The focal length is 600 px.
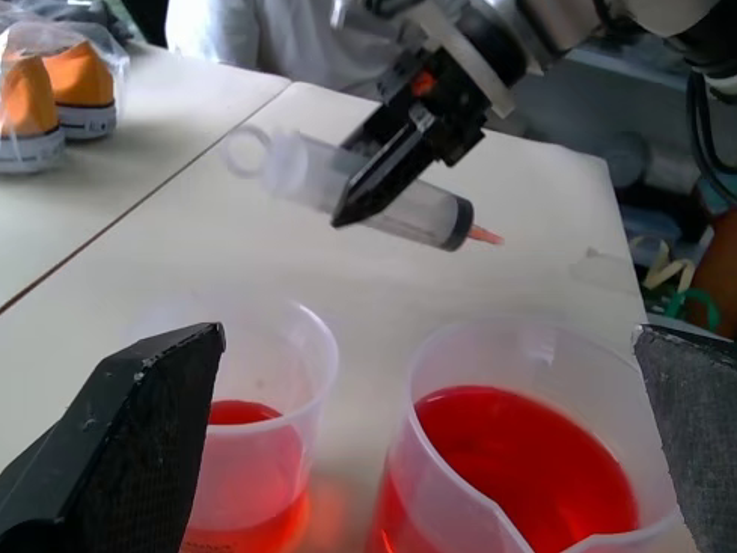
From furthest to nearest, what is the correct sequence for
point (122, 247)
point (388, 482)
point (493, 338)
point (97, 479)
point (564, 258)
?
point (564, 258)
point (122, 247)
point (493, 338)
point (388, 482)
point (97, 479)

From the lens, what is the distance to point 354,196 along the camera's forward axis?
0.307m

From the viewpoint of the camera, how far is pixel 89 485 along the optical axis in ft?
0.191

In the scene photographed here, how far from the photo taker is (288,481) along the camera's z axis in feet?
0.683

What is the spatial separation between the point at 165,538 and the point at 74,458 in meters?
0.020

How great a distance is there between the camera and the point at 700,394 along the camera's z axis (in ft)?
0.256

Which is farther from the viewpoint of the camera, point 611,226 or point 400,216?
point 611,226

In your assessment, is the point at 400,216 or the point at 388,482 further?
the point at 400,216

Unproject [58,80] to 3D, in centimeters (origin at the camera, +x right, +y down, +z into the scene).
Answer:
(-23.9, -15.1, 46.2)

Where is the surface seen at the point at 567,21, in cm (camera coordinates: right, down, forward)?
(9.7, -12.5, 29.5)

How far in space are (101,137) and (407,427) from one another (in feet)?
1.433

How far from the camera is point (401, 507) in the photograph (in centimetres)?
18.2

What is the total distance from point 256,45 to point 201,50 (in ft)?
0.282

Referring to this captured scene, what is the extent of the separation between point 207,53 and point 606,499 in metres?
0.864

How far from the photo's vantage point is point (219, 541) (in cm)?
21.0

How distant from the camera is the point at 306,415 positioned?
191mm

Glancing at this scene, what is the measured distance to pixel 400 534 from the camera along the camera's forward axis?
7.26 inches

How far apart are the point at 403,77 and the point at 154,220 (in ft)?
0.677

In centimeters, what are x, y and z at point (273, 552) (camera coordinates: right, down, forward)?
(-3.8, 10.9, 23.0)

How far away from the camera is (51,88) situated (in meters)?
0.439

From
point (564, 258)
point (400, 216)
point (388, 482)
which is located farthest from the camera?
point (564, 258)

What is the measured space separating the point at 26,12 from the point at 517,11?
375 mm

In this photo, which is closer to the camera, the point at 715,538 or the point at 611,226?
the point at 715,538
